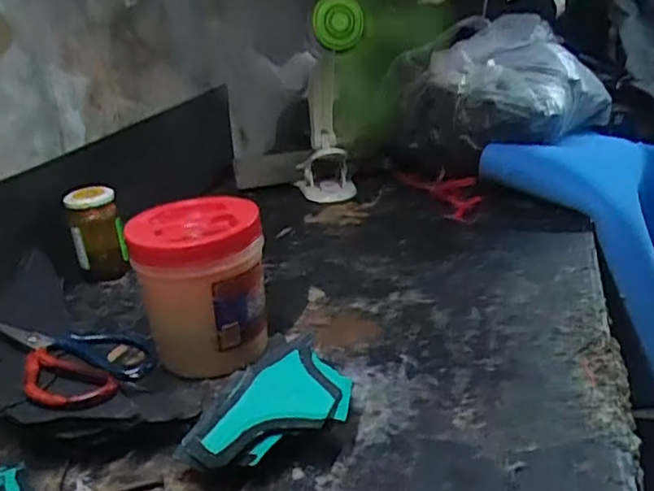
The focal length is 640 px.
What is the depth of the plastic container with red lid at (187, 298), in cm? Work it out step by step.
Endpoints: (195, 198), (195, 378)
Physical size ≈ 17.1 cm
Size in the image = 378 - 198 = 180 px
Depth = focal length * physical size / size in the image = 640 * 17.1 / 180 = 60.8 cm
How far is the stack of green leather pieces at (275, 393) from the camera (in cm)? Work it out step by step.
Endpoints: (175, 456), (342, 374)
Physical size ≈ 15.0 cm
Size in the image = sqrt((342 - 175)^2 + (456 - 374)^2) = 186 px
Depth = focal length * physical size / size in the image = 640 * 15.0 / 186 = 51.6 cm
